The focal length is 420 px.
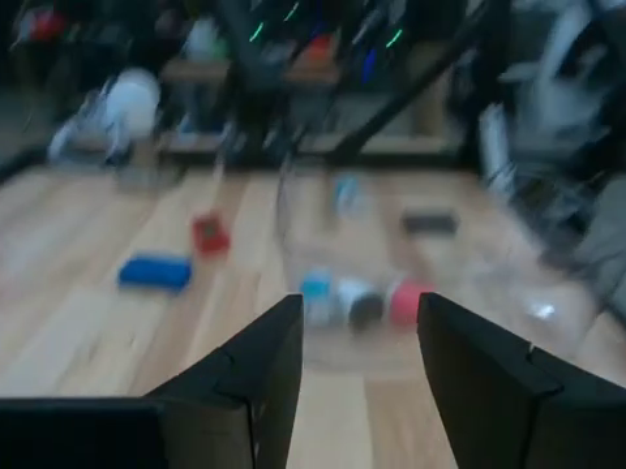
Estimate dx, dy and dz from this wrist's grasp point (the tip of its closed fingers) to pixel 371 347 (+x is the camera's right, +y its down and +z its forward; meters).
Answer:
(0.034, 0.072, 0.233)

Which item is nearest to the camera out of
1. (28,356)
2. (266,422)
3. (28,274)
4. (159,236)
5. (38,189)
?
(266,422)

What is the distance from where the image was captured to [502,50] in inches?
24.12

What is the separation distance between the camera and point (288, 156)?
70.8 cm

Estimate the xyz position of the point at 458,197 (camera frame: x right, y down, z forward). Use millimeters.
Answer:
(218, -55, 624)

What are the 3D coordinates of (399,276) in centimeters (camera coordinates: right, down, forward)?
(9.0, 4.4, 43.4)

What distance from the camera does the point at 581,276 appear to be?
43.7 centimetres

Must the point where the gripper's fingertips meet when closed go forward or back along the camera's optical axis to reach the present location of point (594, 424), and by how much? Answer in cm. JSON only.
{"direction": "back", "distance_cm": 6.3}

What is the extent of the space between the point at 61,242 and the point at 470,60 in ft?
1.997

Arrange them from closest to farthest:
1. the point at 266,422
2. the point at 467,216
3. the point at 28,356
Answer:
the point at 266,422
the point at 28,356
the point at 467,216

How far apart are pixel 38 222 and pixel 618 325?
0.647 metres

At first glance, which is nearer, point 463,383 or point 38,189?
point 463,383

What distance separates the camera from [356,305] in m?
0.345

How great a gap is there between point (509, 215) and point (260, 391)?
0.582 m

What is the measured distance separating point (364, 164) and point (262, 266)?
13.09 inches

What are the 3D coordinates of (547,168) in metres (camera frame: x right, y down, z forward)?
(0.417, -0.117, 0.733)

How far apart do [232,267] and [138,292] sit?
9.4 cm

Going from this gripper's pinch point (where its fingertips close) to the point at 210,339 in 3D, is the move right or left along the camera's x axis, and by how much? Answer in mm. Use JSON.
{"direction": "left", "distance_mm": 98}

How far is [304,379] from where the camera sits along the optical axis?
31.2cm

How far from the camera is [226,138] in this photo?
0.711 meters

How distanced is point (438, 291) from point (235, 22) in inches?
19.65

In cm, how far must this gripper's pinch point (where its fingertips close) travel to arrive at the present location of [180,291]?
33.2

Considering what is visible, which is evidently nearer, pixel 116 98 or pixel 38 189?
pixel 116 98

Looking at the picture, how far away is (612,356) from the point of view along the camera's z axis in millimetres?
333

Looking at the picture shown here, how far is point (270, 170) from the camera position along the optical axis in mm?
701

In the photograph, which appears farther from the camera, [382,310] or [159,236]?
[159,236]

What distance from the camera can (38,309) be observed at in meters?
0.382
